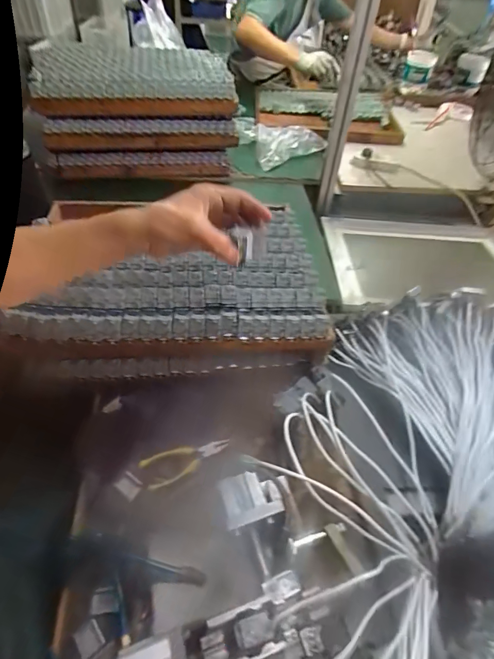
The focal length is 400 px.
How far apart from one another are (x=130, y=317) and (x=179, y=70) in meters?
0.780

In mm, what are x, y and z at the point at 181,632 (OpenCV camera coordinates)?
(-66, 306, 400)

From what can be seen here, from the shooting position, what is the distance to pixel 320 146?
124.3 centimetres

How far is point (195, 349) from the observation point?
60.0 centimetres

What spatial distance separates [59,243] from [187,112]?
2.295 feet

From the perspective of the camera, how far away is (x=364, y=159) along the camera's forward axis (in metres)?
1.205

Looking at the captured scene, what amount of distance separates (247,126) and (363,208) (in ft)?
1.596

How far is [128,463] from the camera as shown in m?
0.562

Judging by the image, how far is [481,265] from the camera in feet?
3.558

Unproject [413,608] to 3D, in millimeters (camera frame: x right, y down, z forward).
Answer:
(187, 315, 446)

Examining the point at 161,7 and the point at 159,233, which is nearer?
the point at 159,233

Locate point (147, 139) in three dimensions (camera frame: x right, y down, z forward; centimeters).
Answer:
(-25.7, -49.1, 102.6)

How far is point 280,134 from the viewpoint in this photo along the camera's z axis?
1.217 m

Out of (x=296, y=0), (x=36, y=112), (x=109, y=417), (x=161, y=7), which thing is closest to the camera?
(x=109, y=417)

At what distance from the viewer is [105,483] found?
0.537 m

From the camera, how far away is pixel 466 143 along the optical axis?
114.4 centimetres

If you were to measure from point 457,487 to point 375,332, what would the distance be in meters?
0.269

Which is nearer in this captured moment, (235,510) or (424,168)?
(235,510)

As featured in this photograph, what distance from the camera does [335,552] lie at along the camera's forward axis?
491 mm

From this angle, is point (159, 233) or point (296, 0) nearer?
point (159, 233)

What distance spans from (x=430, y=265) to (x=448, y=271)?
0.054 meters

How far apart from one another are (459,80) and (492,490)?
5.947ft

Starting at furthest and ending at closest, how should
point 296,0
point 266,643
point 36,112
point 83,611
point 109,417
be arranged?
1. point 296,0
2. point 36,112
3. point 109,417
4. point 83,611
5. point 266,643
